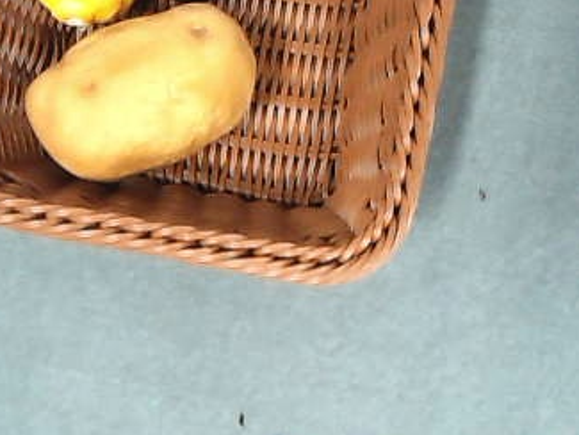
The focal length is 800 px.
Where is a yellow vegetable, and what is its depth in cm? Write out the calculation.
Position in the image: (152, 88)
Edge pixels: (33, 127), (254, 59)
Size in pixels = √((254 - 33)² + (127 - 59)²) = 231 px
Actual size ≈ 9.2 cm
Distance from the camera = focal length × actual size / size in pixels = 800 × 9.2 / 231 = 31.9 cm
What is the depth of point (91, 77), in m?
0.306
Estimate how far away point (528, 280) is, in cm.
36.6
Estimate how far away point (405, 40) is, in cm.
31.3
